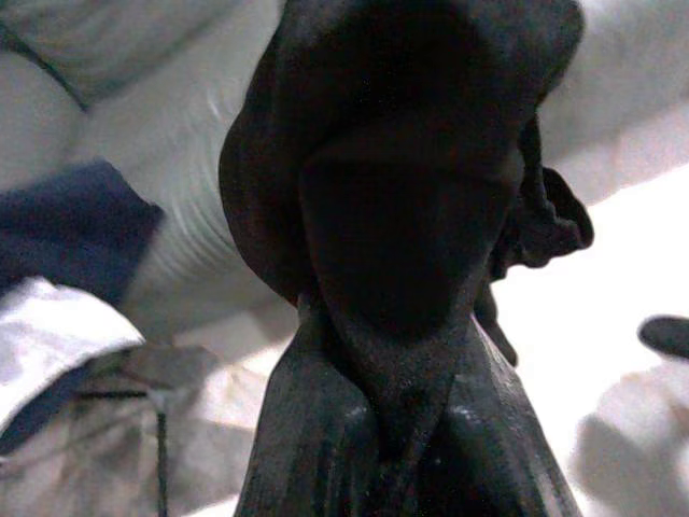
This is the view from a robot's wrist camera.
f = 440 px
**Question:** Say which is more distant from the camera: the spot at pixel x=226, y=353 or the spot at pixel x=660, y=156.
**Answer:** The spot at pixel x=226, y=353.

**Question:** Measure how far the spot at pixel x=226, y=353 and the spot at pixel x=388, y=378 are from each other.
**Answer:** 103.2 centimeters.

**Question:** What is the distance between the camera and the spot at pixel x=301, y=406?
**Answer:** 5.7 centimeters.

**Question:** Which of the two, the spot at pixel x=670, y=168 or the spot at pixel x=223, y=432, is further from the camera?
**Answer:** The spot at pixel x=223, y=432.

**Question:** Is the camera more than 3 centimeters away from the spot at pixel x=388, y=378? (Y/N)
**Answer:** Y.

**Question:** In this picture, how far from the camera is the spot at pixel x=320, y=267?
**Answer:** 6.2 centimeters.

